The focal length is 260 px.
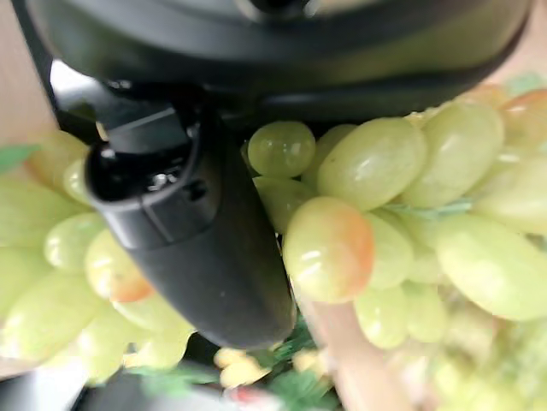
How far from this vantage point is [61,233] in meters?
0.08

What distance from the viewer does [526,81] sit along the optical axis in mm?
162

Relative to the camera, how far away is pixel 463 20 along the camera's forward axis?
4.6 cm

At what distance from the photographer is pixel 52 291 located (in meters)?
0.08

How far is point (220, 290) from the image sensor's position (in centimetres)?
6.8

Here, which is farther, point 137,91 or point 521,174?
point 521,174

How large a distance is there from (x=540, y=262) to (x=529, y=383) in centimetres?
9.6

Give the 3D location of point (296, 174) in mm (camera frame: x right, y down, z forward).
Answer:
(8, -13, 84)

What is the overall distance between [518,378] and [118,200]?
0.20m

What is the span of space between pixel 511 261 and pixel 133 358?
13.4cm

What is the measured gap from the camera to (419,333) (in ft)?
0.33

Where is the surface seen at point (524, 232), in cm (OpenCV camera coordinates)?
(7.8, 0.6, 7.9)

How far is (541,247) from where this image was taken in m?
0.08

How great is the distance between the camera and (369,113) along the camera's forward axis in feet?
0.23

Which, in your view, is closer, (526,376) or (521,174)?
(521,174)

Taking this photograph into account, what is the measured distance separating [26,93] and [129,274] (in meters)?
0.07

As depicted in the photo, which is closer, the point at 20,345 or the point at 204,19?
the point at 204,19
